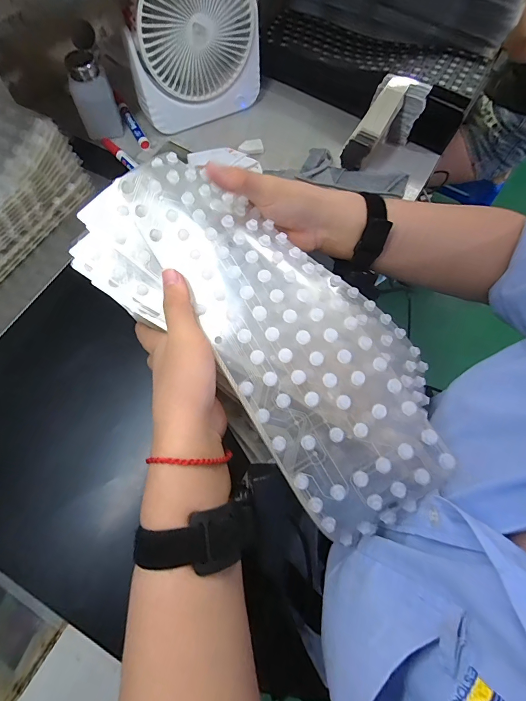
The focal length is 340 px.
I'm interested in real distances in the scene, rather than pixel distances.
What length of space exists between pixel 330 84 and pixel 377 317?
0.503m

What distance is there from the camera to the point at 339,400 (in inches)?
10.13

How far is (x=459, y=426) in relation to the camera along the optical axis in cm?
26.9

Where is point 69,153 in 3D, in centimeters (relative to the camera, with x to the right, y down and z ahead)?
(-25.7, -26.3, 42.7)

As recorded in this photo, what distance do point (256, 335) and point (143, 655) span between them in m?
0.202

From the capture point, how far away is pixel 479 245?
33.7 centimetres

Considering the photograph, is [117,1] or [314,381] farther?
[117,1]

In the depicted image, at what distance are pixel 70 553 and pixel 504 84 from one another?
154.0 cm

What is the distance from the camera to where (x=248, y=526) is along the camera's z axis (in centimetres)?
25.1

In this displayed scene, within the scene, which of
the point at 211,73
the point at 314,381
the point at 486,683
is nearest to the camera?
the point at 486,683

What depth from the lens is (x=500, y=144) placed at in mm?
1020

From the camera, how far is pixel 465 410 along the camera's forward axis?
269 millimetres

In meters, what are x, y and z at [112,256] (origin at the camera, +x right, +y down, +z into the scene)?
(-0.124, -0.079, 0.272)

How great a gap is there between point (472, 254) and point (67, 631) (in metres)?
0.511

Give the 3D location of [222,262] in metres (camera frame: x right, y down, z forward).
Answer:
(-0.033, -0.071, 0.263)

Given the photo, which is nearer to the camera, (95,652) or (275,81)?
(95,652)

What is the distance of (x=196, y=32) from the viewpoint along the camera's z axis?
0.427 meters

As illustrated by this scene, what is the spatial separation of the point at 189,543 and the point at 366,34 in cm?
83.7

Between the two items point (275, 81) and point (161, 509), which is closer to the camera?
point (161, 509)

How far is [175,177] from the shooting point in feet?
0.915

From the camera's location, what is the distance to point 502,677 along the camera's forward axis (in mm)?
158

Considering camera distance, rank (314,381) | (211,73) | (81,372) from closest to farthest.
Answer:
1. (314,381)
2. (81,372)
3. (211,73)

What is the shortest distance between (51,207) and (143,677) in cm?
49.2
